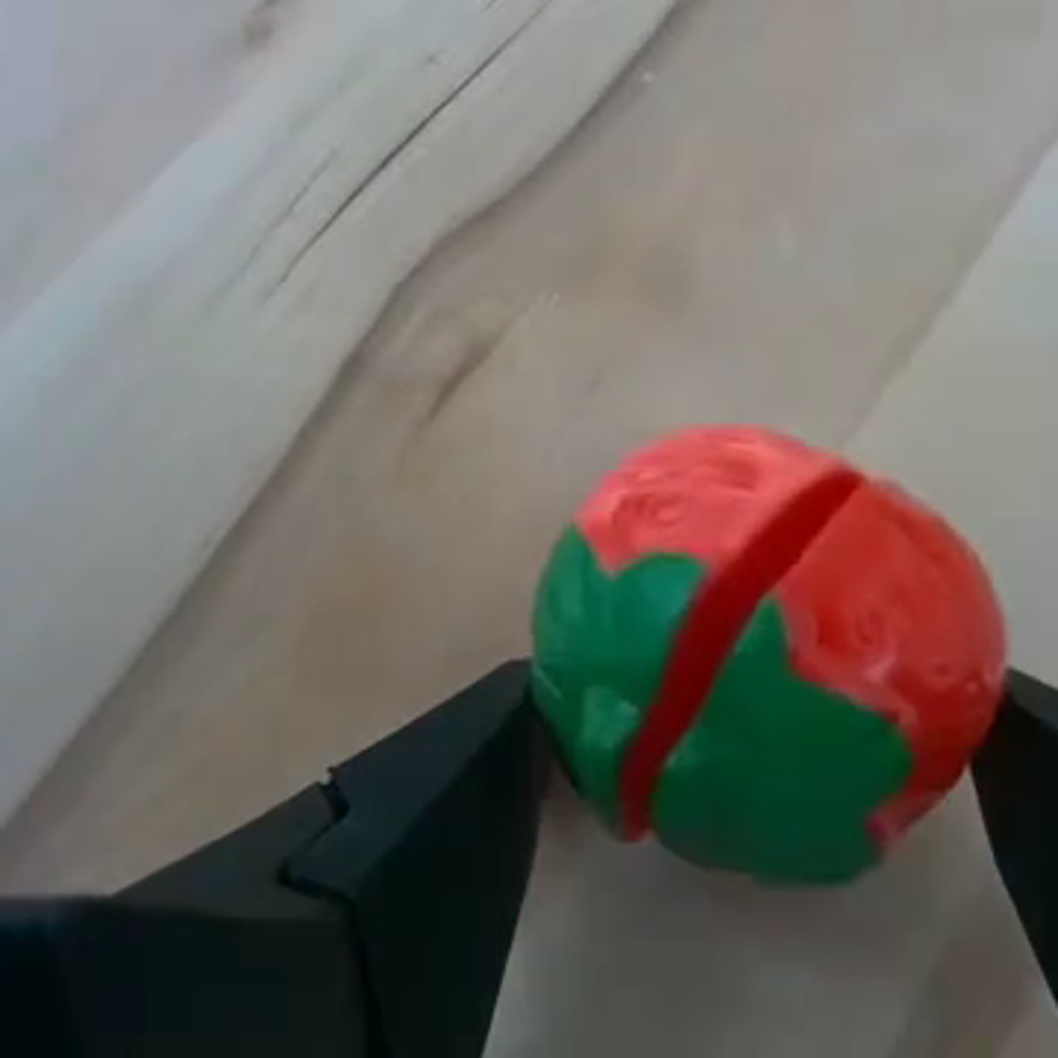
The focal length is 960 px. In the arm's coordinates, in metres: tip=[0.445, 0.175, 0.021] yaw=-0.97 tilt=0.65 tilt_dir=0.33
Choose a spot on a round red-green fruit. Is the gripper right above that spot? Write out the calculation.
Round red-green fruit: pixel (771, 653)
Spot straight below the gripper: (759, 704)
Error right in the picture ≈ -0.008 m
Error up in the picture ≈ 0.001 m
Picture right, in the arm's axes = (cos(yaw), sin(yaw)) = (cos(-0.97), sin(-0.97)) = (0.565, -0.825)
Picture up, in the arm's axes = (-sin(yaw), cos(yaw)) = (0.825, 0.565)
Move = error right × picture right + error up × picture up = -0.008 × (0.565, -0.825) + 0.001 × (0.825, 0.565) = (-0.004, 0.007) m
Target = tip + move = (0.445, 0.175) + (-0.004, 0.007) = (0.441, 0.182) m
Length of the move = √((-0.004)² + 0.007²) = 0.008 m
Lined up (within 0.02 m)? 0.008 < 0.02, so yes
